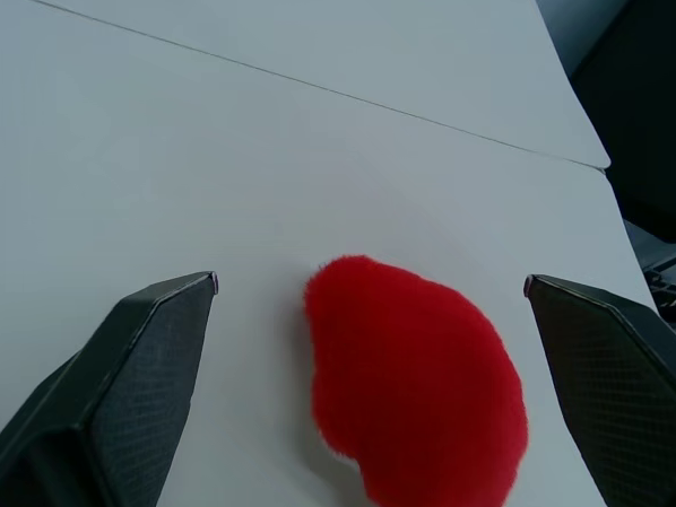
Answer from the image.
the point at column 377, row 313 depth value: 12.6 centimetres
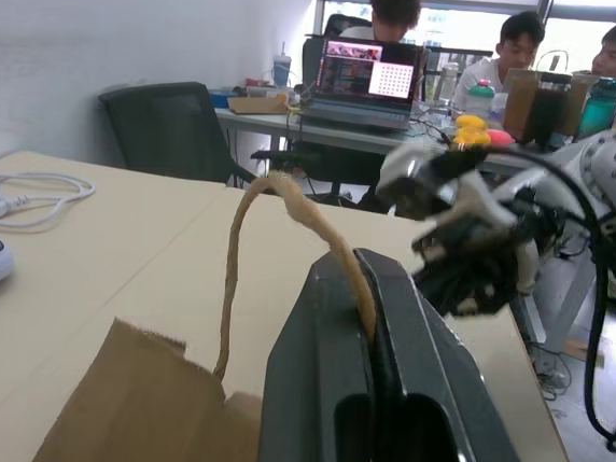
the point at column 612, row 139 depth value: 28.9 centimetres
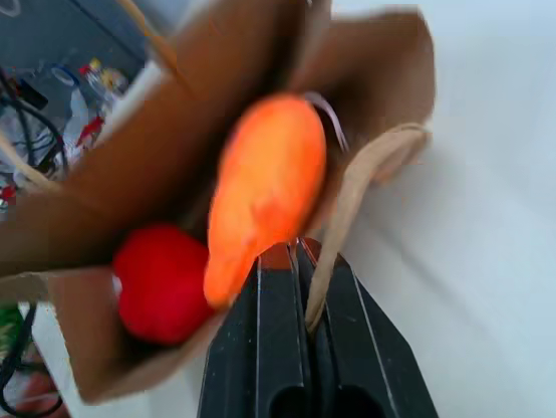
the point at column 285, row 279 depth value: 7.2 centimetres
